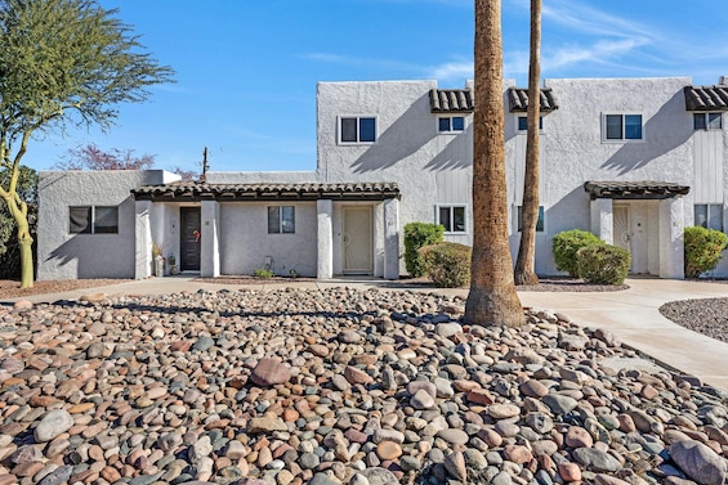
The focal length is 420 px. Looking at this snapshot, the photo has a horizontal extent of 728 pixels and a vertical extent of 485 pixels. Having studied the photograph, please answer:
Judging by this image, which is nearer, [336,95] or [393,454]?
[393,454]

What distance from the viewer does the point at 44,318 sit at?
664 cm

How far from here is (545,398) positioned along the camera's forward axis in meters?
3.57

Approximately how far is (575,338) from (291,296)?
223 inches

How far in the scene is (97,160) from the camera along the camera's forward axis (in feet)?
102

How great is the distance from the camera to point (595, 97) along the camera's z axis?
15493 mm

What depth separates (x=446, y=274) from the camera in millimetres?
11063

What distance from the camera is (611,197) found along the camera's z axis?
46.9ft

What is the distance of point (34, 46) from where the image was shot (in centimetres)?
1106

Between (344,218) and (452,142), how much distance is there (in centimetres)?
489

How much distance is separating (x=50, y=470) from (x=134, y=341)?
2.69m

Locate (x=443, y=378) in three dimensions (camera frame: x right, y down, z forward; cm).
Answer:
(76, 130, 397)

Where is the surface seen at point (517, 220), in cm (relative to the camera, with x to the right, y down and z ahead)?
(554, -79, 1504)

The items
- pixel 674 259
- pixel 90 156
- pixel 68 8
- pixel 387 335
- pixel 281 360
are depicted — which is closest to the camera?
pixel 281 360

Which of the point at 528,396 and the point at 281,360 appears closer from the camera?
the point at 528,396

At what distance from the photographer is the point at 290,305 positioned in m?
7.75

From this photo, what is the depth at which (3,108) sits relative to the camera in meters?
11.4

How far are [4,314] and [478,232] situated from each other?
772 centimetres

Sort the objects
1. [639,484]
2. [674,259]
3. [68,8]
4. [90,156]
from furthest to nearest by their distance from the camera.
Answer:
1. [90,156]
2. [674,259]
3. [68,8]
4. [639,484]

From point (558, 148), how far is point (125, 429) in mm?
15900

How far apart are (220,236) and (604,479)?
14153mm

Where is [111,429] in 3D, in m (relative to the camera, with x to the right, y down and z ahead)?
(-1.98, 1.46, 3.27)

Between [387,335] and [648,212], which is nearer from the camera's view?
[387,335]
